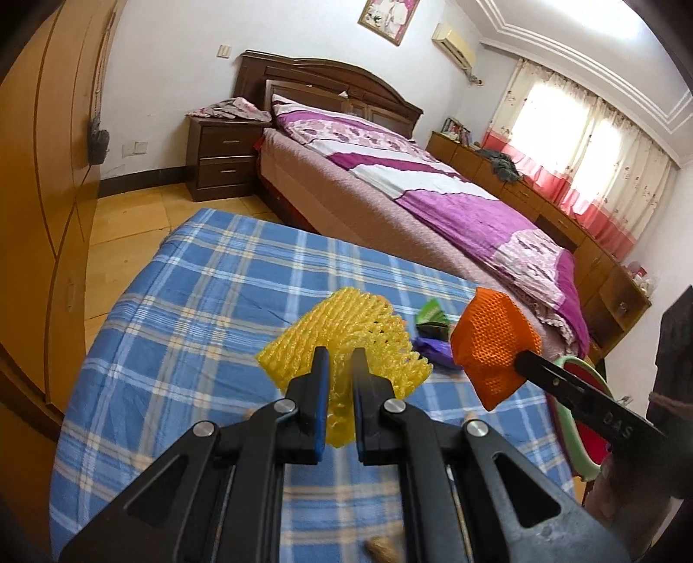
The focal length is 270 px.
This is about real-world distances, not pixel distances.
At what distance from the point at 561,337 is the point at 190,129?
82.61 inches

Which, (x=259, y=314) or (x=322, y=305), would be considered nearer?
(x=322, y=305)

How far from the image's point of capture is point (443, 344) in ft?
0.950

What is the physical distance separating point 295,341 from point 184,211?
60.05 inches

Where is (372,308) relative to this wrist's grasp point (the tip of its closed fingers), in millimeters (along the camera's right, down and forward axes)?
(17, -22, 22)

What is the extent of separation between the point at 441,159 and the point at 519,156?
1068 mm

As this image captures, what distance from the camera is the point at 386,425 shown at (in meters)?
0.073

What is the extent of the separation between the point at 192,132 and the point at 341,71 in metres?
1.259

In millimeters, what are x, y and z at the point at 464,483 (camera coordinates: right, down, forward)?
(34, 55, 53)

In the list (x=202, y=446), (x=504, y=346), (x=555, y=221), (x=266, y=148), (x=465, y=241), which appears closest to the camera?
(x=202, y=446)

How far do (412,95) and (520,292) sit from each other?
2.654 m

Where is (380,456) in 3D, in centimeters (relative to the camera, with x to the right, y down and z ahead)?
(1.1, 4.9, 6.5)

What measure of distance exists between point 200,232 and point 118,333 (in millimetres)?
187

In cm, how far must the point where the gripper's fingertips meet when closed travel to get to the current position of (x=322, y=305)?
3.5

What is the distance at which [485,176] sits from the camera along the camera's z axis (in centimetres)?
265.0

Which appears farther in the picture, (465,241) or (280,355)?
(465,241)

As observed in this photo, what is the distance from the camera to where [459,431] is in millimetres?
68

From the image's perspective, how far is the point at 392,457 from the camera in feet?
0.213

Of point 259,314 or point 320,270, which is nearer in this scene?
point 259,314

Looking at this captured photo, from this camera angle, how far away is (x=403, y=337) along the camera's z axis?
0.482 ft

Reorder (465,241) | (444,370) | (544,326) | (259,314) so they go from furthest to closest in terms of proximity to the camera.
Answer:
(465,241) > (544,326) > (444,370) > (259,314)

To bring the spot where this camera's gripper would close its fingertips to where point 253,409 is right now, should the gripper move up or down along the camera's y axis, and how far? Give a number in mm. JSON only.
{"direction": "down", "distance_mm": 64}

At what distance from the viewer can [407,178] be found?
1204 millimetres

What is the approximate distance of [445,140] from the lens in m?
2.899

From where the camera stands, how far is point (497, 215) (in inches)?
53.78

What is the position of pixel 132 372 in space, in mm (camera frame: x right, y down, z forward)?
(-177, 73, 163)

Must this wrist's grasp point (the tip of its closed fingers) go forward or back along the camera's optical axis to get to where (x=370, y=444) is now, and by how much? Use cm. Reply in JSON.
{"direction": "back", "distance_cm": 6.5}
